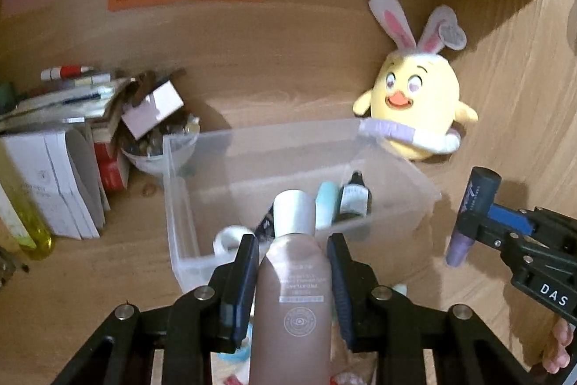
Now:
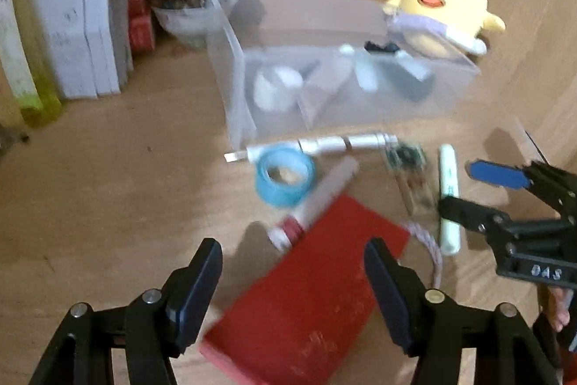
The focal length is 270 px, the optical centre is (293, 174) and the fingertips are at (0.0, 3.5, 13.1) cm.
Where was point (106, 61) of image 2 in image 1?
[82, 214]
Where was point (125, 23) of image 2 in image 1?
[96, 170]
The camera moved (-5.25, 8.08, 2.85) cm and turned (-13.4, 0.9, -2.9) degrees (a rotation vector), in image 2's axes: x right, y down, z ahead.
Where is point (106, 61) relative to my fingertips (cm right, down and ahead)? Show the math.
Same point in image 1: (82, 214)
Lens distortion: too large to triangulate
Estimated depth ≈ 18.4 cm
Right of the camera ≈ -16.8 cm
Down from the camera ≈ -10.1 cm
Offset = (right, down, depth) − fingertips = (-16.8, -10.1, 18.4) − (0.0, 3.5, 13.1) = (-16.8, -13.6, 5.3) cm
If I closed now, would that point be between the fingertips? no
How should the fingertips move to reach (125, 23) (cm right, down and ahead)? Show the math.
Same point in image 1: (96, 170)
Lens distortion: too large to triangulate
Estimated depth ≈ 19.9 cm
Right of the camera ≈ -16.7 cm
Down from the camera ≈ -14.9 cm
Offset = (right, down, depth) − fingertips = (-16.7, -14.9, 19.9) − (0.0, 3.5, 13.1) = (-16.7, -18.4, 6.8) cm
If I closed now, would that point be between the fingertips? no
